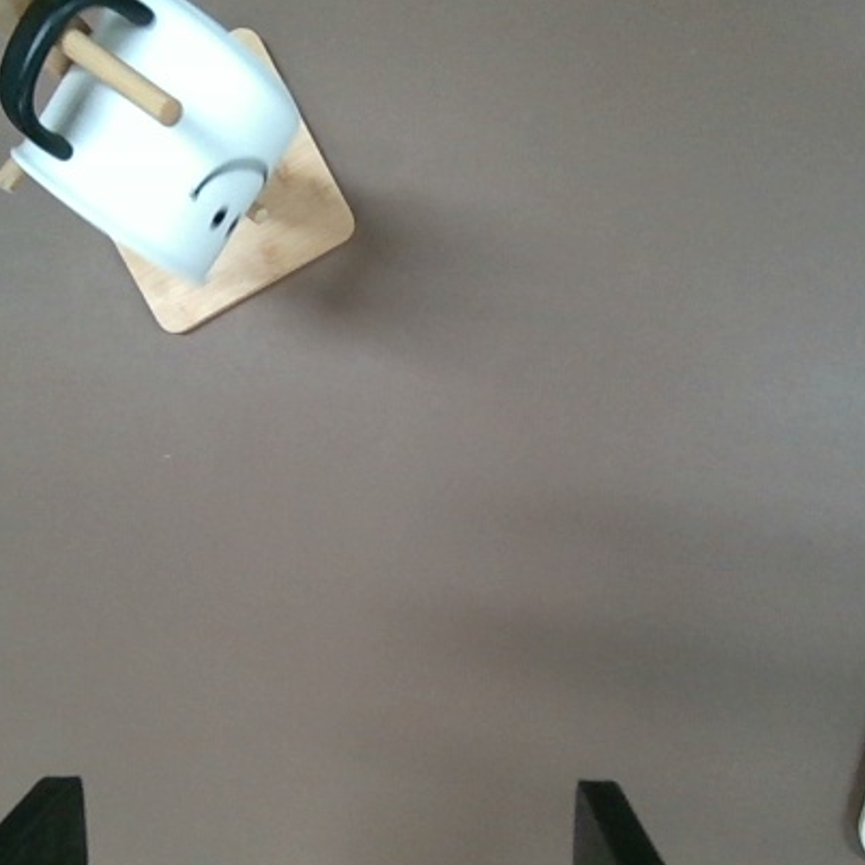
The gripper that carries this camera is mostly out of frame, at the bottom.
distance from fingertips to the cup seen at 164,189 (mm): 260
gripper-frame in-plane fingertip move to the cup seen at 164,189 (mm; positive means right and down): [-76, -174]
